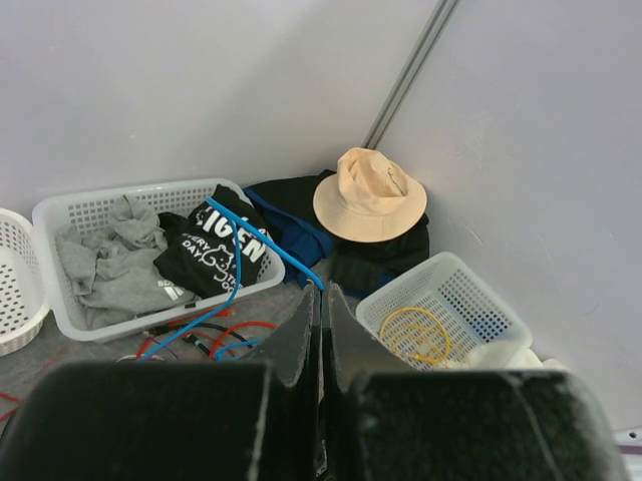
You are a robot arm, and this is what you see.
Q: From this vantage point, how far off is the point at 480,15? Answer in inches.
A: Approx. 29.8in
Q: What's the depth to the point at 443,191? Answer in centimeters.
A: Approx. 91.8cm
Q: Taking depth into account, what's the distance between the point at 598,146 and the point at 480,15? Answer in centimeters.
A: Approx. 33.6cm
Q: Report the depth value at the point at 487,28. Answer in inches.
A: Approx. 29.7in
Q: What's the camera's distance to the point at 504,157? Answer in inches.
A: Approx. 31.1in
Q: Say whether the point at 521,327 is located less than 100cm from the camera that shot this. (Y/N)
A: Y
